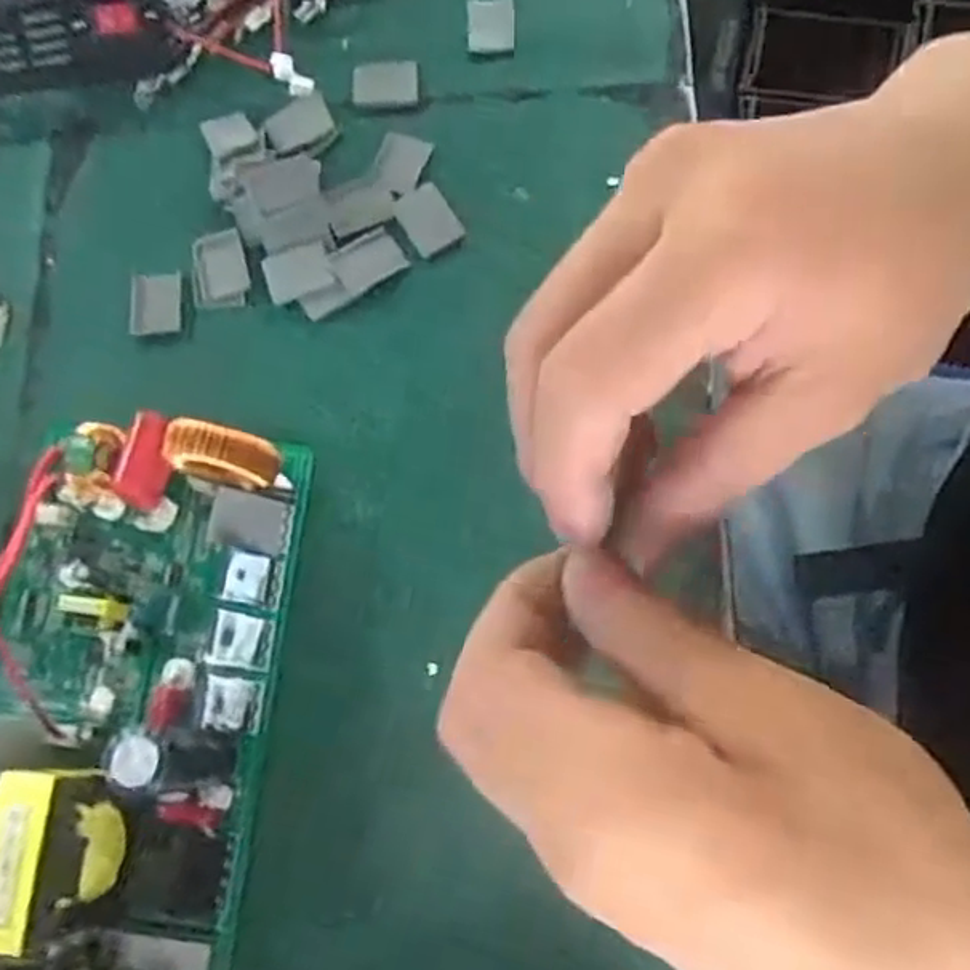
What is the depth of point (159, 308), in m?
0.342
